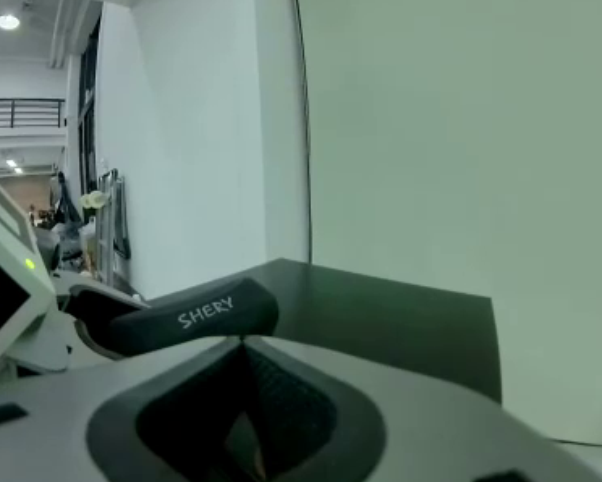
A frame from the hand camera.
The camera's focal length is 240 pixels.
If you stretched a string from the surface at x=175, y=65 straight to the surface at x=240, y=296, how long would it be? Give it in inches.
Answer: Looks like 47.8 inches.
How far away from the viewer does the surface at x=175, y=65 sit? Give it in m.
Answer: About 0.872 meters from the camera.
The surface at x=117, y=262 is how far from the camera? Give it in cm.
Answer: Around 183.0 centimeters.
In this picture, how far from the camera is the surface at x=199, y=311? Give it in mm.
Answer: The surface at x=199, y=311 sits about 170 millimeters away.
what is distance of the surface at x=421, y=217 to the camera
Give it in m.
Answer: Its depth is about 0.701 meters.
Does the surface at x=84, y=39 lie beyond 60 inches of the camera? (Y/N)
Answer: Y.
